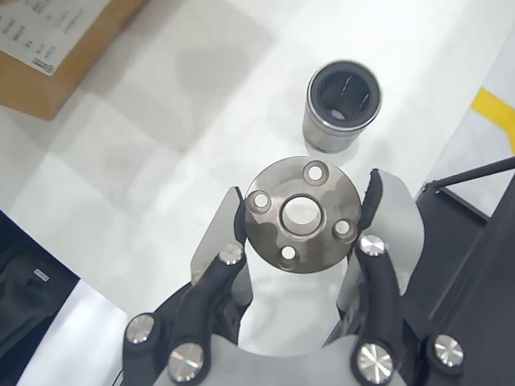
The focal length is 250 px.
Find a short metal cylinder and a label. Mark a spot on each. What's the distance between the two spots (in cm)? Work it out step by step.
Short metal cylinder: pixel (342, 108), depth ≈ 20.6 cm
Label: pixel (60, 2), depth ≈ 18.2 cm
Difference in the image plane ≈ 24.5 cm
Depth difference = 20.6 - 18.2 = 2.4 cm
Total distance = sqrt(difference in the image plane^2 + depth difference^2) = sqrt(24.5^2 + 2.4^2) = 24.6 cm
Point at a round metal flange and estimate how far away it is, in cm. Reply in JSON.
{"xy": [301, 215], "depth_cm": 23.3}
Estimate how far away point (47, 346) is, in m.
0.44
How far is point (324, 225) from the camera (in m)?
0.12
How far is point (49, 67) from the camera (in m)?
0.21
